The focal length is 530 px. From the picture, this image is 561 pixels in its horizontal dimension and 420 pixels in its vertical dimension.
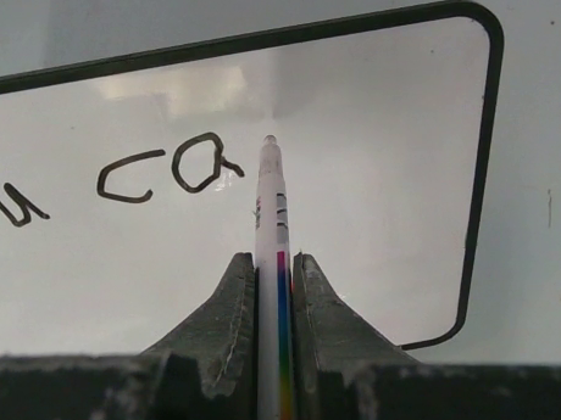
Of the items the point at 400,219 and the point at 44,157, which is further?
the point at 400,219

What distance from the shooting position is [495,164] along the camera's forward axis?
34.8 cm

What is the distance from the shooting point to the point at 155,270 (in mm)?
259

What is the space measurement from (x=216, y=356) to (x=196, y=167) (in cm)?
14.9

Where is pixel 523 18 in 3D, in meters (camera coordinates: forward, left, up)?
(0.358, -0.168, 0.132)

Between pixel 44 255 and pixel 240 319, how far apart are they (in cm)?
18.2

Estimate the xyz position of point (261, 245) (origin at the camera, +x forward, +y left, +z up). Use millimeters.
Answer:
(143, 5, -10)

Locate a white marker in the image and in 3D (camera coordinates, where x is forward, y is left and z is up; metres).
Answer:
(272,208), at (0.158, 0.002, 0.000)

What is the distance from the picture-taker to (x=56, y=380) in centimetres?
3.4

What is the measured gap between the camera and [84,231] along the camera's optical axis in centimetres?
23.8

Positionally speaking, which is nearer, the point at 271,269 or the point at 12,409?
the point at 12,409

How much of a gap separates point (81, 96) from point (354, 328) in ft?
0.491

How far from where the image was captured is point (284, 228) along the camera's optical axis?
0.497 ft

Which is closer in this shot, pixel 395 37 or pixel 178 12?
pixel 395 37

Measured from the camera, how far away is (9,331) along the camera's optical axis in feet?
0.920

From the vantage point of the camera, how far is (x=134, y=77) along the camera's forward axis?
192mm

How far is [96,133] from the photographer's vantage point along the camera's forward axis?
0.206 m

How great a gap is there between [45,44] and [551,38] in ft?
1.174

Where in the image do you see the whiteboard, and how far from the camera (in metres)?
(368,129), 0.214 metres
